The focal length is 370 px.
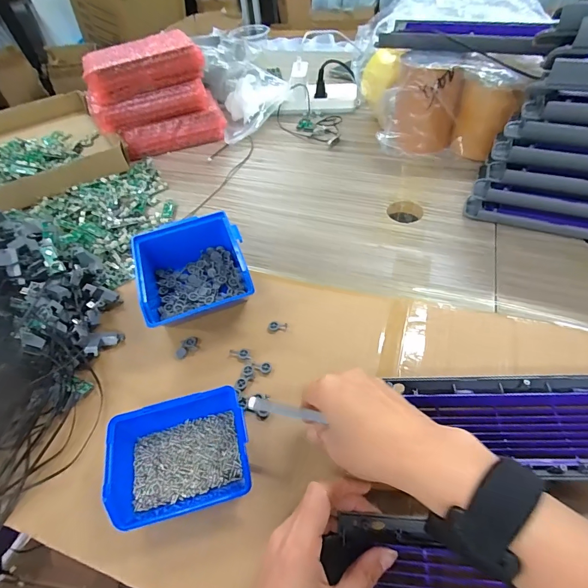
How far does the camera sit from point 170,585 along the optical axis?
0.28 meters

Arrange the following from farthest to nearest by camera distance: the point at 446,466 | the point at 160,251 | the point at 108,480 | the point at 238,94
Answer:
the point at 238,94 → the point at 160,251 → the point at 108,480 → the point at 446,466

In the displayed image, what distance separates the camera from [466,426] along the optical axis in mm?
316

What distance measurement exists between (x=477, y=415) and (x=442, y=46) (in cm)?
52.7

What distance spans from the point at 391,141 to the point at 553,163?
0.910 feet

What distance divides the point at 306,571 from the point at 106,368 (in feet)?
0.96

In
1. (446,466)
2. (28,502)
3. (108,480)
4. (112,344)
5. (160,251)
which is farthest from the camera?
(160,251)

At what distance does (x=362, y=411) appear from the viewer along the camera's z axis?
0.23 m

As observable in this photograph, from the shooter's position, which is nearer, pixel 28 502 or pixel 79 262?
pixel 28 502

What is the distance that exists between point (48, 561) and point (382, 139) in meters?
0.86

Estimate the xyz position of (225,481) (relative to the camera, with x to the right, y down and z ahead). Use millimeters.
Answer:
(-57, 156, 304)

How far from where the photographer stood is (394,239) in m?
0.51

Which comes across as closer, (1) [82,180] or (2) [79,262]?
(2) [79,262]

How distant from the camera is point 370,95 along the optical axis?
0.69 metres

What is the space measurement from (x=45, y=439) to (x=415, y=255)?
1.484ft

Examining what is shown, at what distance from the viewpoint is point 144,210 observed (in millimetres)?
589

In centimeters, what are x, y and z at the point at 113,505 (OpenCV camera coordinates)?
(-13.7, 16.0, 27.7)

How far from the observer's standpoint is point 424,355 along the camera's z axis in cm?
37.4

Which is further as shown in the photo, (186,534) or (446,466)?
(186,534)

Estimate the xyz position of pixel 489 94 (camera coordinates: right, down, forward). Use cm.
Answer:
(28.8, -29.3, 53.7)

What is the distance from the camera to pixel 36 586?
0.53 m

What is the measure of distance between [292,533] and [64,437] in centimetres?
24.1

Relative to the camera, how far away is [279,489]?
0.30 meters
